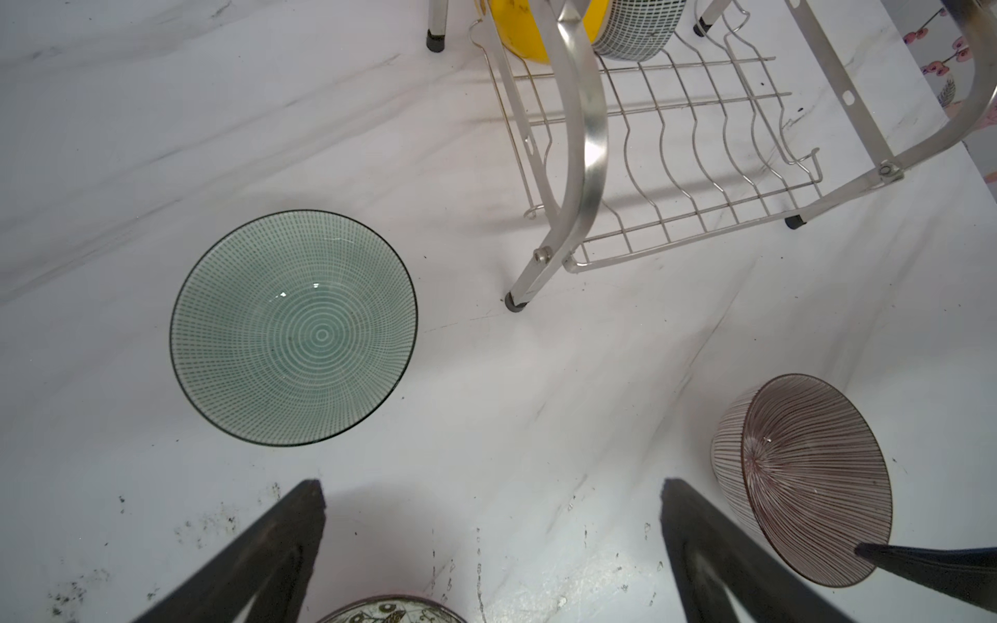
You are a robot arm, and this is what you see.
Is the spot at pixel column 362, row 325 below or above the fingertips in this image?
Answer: above
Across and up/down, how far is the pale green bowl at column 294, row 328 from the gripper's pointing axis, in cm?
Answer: left 12.0 cm and down 2.2 cm
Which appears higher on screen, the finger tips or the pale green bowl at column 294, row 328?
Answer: the pale green bowl at column 294, row 328
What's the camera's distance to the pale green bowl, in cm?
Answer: 21.5 cm
